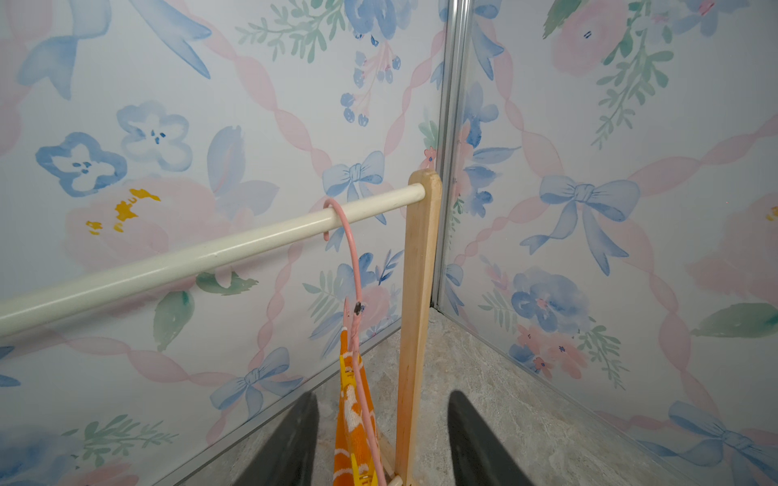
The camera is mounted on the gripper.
Pointing the TCP at the white rail at pixel (82, 294) means moving it in the image up.
To bring the tool in line with the post at pixel (422, 218), nudge it right.
The TCP must translate sideways to align with the white rail at pixel (82, 294), by 0.123 m left.
Along the gripper's pointing direction, the white rail at pixel (82, 294) lies ahead of the fingertips by 0.029 m.
